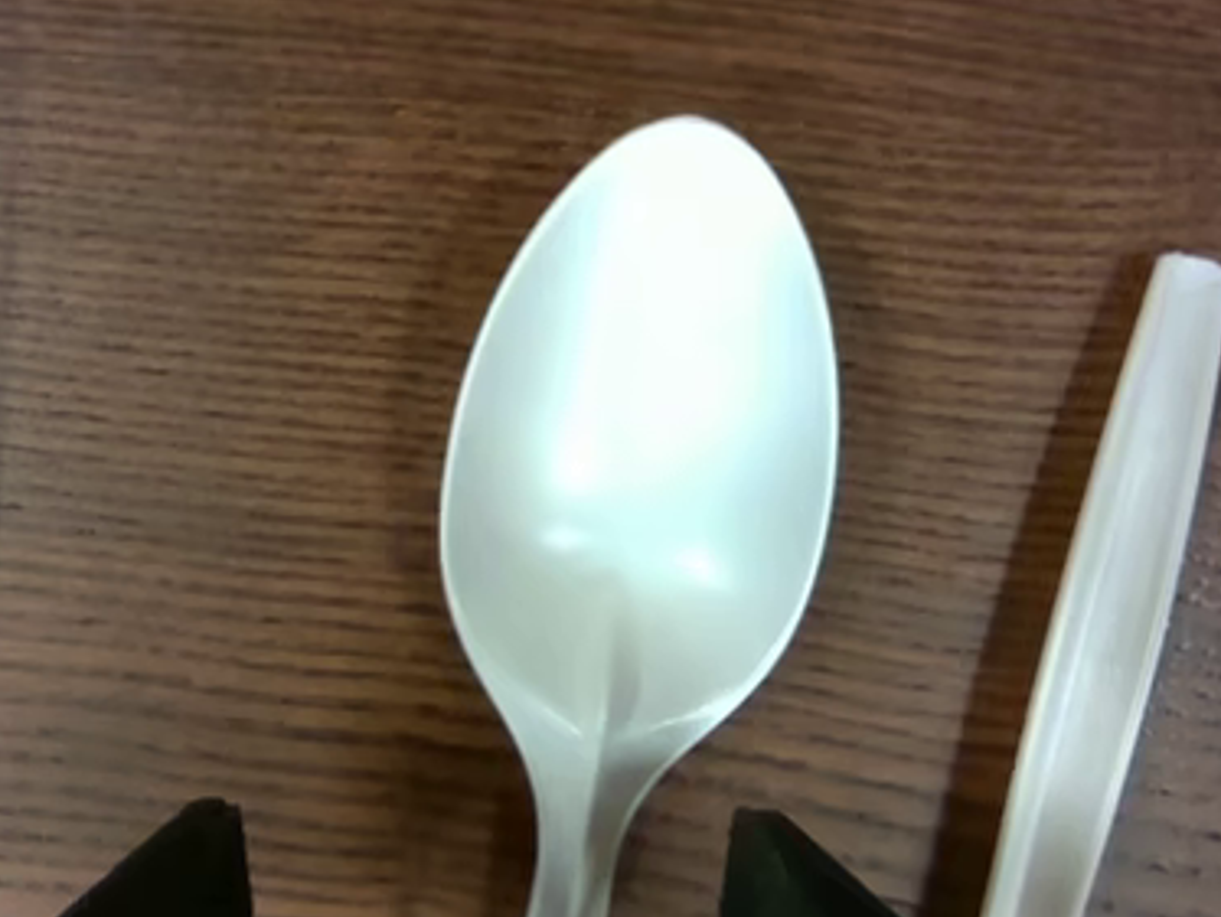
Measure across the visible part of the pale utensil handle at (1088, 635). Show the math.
Real size ≈ 1.1 cm
Opposite edges: (1048, 625), (1159, 653)
Size in pixels = √((1159 − 1048)² + (653 − 625)²) = 114 px
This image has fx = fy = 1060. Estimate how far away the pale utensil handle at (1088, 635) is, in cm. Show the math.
Distance from the camera = focal length × real size / size in pixels = 1060 × 1.1 / 114 = 10.2 cm
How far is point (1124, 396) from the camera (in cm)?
11.0
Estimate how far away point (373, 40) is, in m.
0.115
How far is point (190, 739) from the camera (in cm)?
11.5
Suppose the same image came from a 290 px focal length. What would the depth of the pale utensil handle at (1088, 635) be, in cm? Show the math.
Distance from the camera = focal length × real size / size in pixels = 290 × 1.1 / 114 = 2.8 cm
